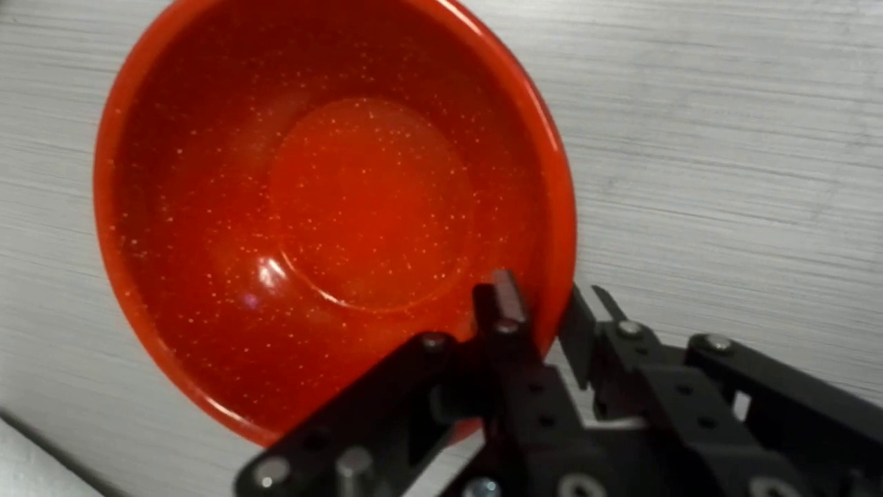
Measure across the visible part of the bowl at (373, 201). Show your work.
Actual size ≈ 15.4 cm
Edge pixels: (104, 262), (548, 113)
Size in the image = sqrt((548 - 104)^2 + (262 - 113)^2) = 468 px
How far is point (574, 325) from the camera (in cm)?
15.1
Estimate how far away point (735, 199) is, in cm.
18.4
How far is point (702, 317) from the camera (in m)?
0.197
